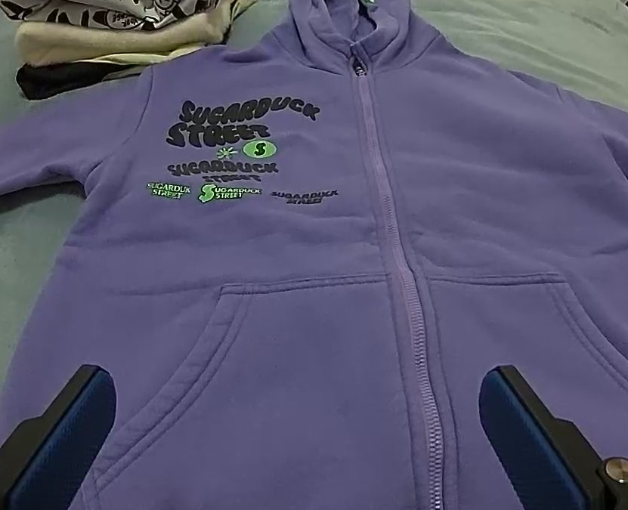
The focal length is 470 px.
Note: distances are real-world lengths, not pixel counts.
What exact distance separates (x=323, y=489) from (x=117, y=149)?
324 mm

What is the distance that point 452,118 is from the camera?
423 millimetres

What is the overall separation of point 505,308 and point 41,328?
297mm

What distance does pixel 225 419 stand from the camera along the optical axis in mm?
221

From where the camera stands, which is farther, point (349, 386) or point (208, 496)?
point (349, 386)

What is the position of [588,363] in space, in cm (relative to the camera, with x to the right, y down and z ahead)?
(16.9, 6.7, 24.6)

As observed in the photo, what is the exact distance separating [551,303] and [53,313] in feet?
1.08

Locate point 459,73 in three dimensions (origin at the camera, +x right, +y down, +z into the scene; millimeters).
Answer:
(165, -202, 477)

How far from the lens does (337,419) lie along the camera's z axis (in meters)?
0.22

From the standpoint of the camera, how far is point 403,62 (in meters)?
0.49

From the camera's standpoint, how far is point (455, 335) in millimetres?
257

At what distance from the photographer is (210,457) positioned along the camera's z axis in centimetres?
20.6

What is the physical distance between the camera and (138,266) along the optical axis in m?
0.31

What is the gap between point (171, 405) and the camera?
22.6 cm

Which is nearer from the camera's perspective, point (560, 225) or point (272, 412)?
point (272, 412)

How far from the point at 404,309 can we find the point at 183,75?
361mm

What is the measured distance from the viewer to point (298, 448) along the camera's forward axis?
0.21m

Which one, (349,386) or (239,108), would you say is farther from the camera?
(239,108)

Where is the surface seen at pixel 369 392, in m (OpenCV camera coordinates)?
(0.028, 0.070, 0.230)

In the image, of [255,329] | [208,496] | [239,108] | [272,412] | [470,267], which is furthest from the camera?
[239,108]

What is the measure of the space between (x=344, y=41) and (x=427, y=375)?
40.6cm

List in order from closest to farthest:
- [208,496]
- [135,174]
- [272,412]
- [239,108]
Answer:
[208,496]
[272,412]
[135,174]
[239,108]

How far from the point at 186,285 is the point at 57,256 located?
0.385ft
